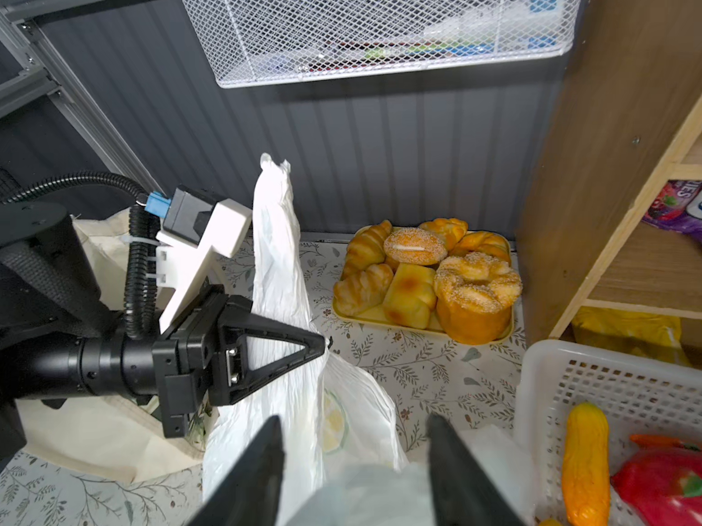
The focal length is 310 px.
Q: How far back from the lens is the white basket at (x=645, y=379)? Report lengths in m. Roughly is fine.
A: Approximately 0.32 m
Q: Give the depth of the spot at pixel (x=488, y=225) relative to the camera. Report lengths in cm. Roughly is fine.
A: Approximately 60 cm
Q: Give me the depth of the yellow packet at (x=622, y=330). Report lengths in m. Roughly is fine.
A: Approximately 0.41 m
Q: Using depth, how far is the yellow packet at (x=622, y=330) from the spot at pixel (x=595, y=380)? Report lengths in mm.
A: Approximately 110 mm
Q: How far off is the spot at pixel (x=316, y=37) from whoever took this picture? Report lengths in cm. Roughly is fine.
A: Approximately 32 cm
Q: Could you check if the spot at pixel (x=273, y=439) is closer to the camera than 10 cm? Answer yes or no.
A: Yes
